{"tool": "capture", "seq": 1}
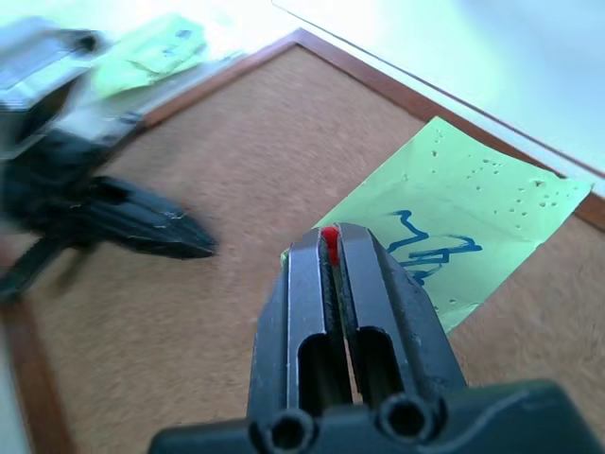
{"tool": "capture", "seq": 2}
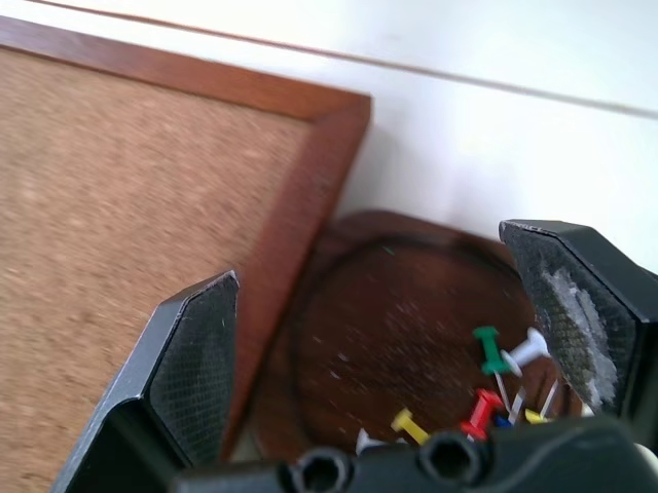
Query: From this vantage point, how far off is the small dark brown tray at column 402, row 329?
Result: It's about 13 cm away.
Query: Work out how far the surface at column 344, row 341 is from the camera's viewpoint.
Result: The depth is 13 cm.
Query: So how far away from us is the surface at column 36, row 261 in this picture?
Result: Estimated at 14 cm.
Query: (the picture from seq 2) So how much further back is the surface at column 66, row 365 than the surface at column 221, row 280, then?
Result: The surface at column 66, row 365 sits 3 cm further back.
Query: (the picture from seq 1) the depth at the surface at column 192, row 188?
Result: Close to 25 cm.
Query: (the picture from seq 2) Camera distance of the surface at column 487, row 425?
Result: About 12 cm.
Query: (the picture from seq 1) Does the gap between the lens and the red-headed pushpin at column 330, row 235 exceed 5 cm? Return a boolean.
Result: True
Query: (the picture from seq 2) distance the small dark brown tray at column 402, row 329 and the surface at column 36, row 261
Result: Around 13 cm.
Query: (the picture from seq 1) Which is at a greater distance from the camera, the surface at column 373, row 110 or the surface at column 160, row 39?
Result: It's the surface at column 160, row 39.
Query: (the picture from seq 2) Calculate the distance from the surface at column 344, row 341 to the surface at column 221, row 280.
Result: Around 5 cm.
